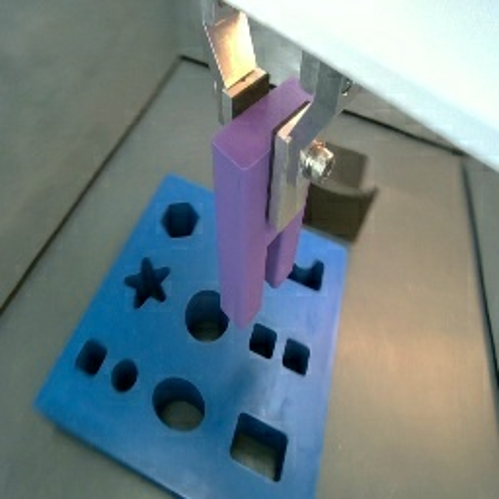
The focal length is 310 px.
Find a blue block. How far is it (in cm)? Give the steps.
Pixel: (258, 396)
Edge pixels: (92, 301), (326, 397)
Size in pixels = √((326 − 92)² + (397 − 301)²) = 253 px
Actual size ≈ 22.6 cm
Distance = focal length × actual size / size in pixels = 310 × 22.6 / 253 = 27.7 cm
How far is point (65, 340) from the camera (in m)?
0.321
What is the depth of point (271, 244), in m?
0.191
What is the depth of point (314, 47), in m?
0.076
